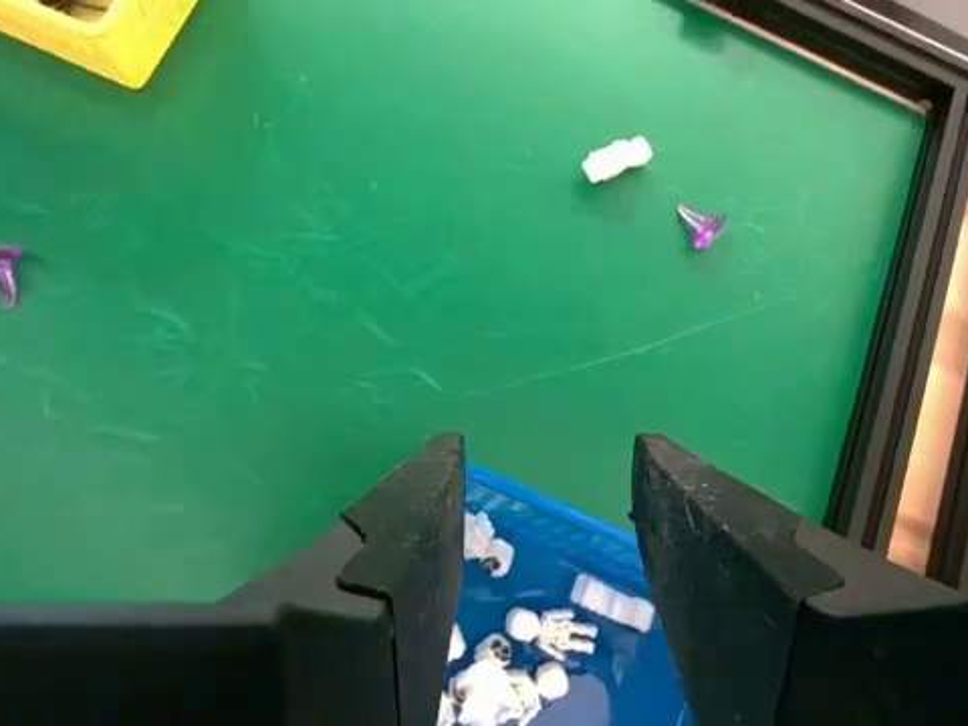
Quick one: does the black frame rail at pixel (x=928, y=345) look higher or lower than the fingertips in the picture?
higher
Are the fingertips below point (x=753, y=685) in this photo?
no
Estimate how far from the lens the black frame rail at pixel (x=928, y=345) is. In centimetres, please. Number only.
29.7
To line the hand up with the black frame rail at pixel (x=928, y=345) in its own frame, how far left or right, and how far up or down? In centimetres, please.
right by 18.1 / down by 4.3
